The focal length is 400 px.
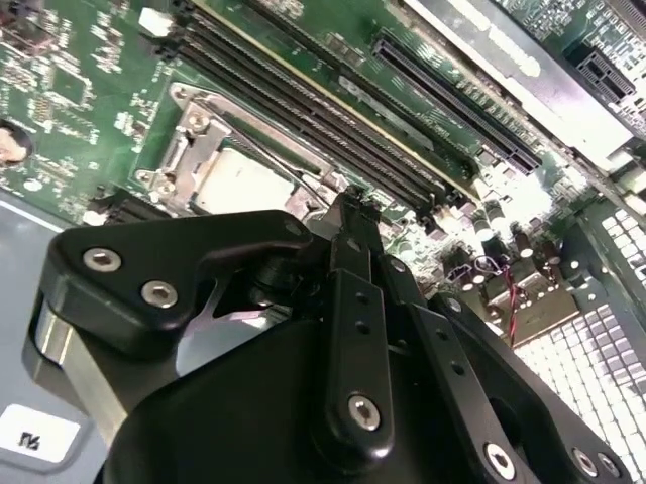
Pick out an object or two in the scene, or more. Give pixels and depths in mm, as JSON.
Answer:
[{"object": "cpu", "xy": [238, 183], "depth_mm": 199}]

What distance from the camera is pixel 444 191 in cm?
19.6

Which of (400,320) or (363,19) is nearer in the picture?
(400,320)

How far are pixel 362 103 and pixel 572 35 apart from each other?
0.08 metres

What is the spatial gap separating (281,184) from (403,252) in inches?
2.95

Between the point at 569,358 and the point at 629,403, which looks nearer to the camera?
the point at 629,403

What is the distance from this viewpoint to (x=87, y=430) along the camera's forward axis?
185 mm

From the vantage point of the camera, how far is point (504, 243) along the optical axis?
0.21 meters

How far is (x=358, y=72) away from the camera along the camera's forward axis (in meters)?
0.17

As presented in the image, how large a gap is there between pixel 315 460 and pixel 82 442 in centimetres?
17.4

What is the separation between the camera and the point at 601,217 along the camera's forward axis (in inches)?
7.33

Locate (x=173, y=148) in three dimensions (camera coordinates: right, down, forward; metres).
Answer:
(-0.072, -0.044, 0.192)

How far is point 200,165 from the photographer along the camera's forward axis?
195 mm

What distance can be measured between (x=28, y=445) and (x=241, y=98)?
0.18m

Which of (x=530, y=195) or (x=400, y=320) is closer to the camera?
(x=400, y=320)

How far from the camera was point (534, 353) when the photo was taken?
20.4cm

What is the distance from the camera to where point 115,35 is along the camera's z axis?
165 millimetres

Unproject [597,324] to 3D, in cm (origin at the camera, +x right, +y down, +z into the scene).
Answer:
(12.8, 3.9, 18.4)
